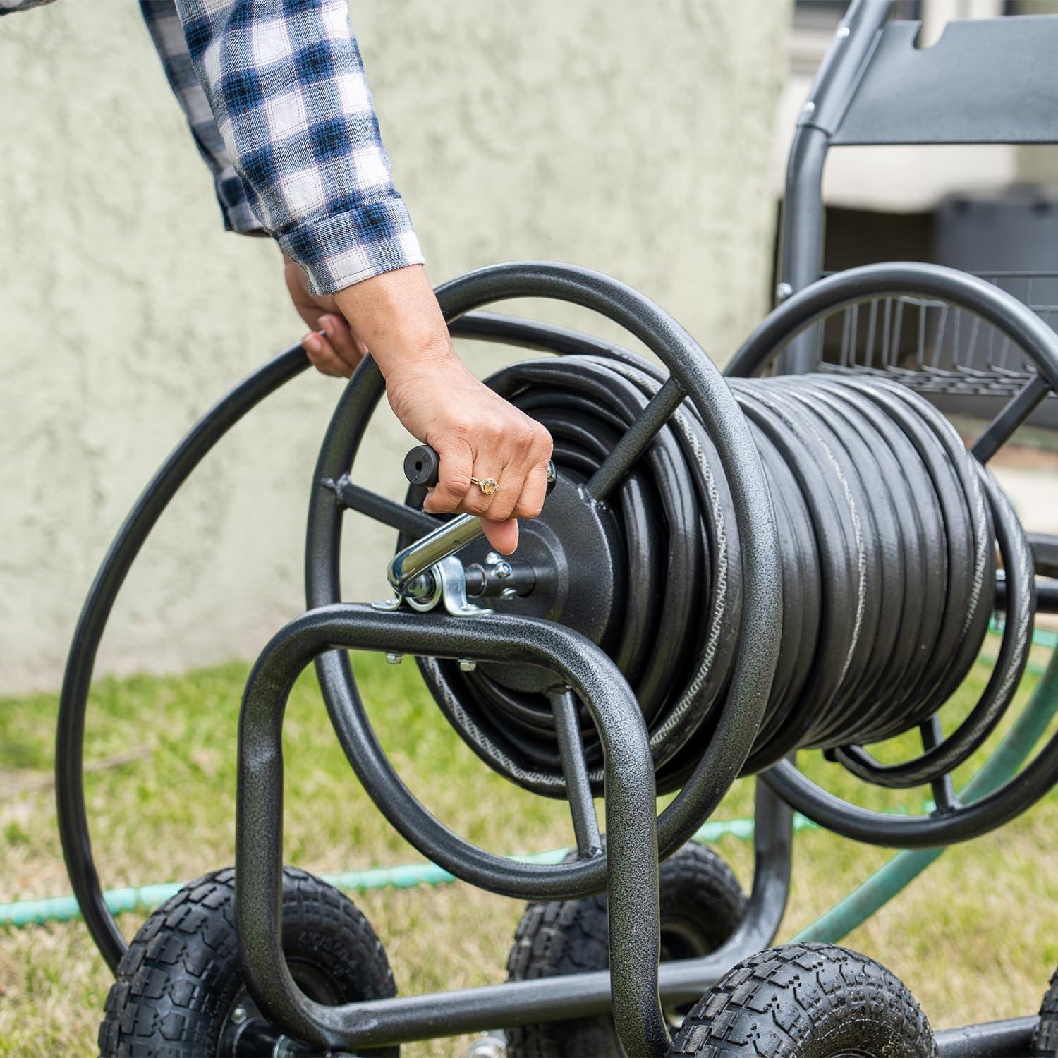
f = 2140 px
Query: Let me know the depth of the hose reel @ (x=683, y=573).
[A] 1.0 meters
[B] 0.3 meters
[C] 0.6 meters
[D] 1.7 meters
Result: [D]
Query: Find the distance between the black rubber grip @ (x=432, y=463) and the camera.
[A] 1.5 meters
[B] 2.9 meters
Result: [A]
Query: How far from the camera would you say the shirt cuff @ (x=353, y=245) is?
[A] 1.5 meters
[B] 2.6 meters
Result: [A]
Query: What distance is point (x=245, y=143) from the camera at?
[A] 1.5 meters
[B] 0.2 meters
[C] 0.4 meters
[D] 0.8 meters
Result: [A]
